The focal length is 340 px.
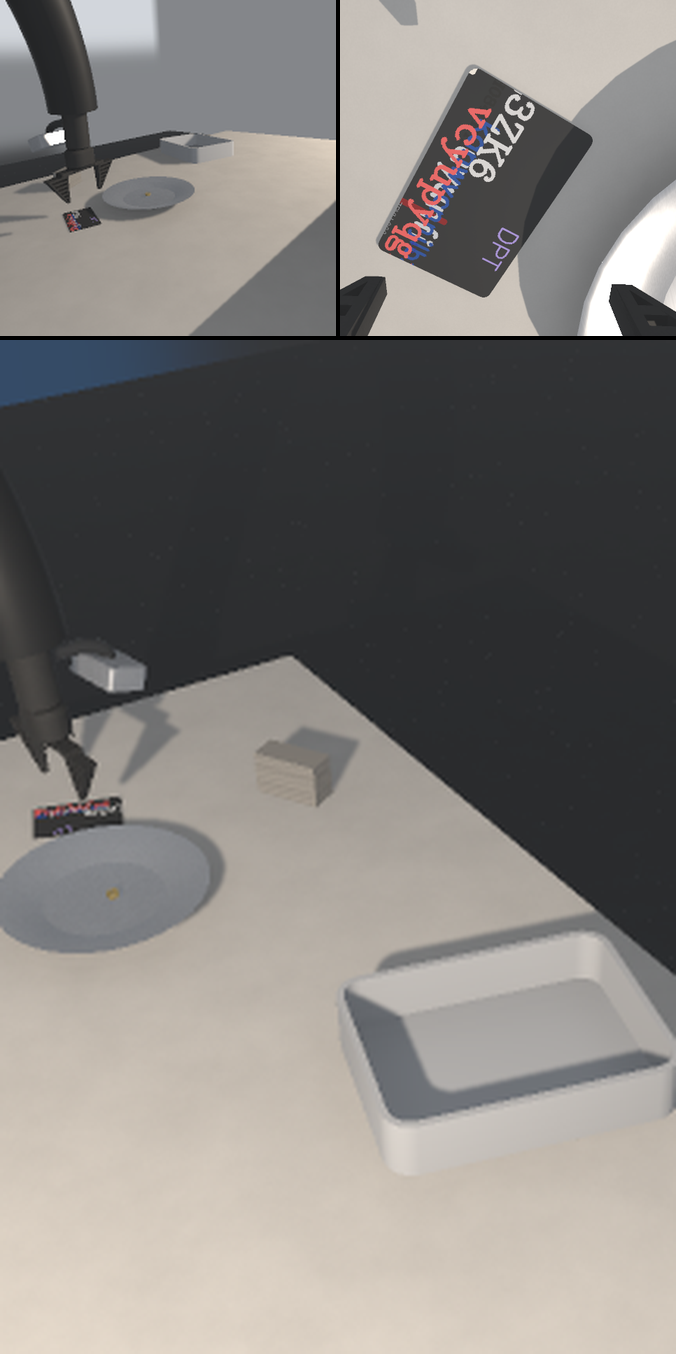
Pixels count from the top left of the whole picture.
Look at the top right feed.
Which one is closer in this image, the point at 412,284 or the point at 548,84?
the point at 548,84

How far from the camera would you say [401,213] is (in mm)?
137

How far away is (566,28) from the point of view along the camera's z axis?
11.8 centimetres

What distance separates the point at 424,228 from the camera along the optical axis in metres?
0.139

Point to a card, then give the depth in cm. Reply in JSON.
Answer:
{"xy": [483, 185], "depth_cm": 13.4}

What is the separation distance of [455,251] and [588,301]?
5.8 cm

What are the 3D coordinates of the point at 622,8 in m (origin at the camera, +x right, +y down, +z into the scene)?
(0.040, -0.055, 0.117)

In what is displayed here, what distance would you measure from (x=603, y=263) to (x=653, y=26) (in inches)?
3.45

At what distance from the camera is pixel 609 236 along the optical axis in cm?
14.5

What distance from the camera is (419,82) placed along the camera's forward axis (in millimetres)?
122

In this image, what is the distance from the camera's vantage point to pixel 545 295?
6.02 inches

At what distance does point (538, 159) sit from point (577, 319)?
8.1 centimetres

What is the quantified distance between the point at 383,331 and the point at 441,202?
0.239 ft

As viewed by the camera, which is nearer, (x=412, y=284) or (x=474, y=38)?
(x=474, y=38)

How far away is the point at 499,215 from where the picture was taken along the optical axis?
0.139 metres

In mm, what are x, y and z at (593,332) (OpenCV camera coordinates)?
(35, 68, 140)

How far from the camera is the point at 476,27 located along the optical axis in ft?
0.384
